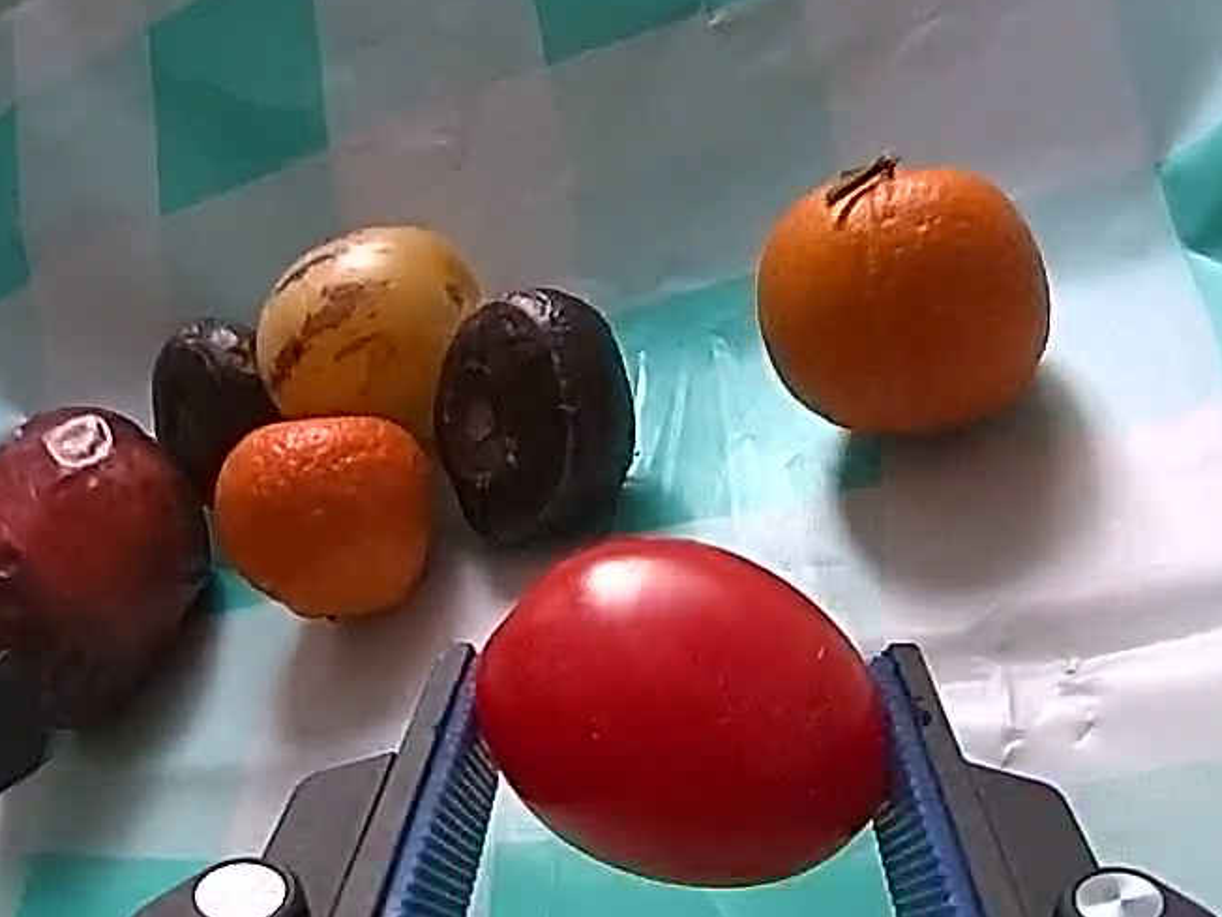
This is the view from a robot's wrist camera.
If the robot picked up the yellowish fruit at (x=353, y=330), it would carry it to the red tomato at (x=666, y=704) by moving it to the right in the frame.
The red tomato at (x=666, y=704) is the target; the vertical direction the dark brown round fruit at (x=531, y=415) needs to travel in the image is down.
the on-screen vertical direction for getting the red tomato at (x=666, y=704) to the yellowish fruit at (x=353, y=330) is up
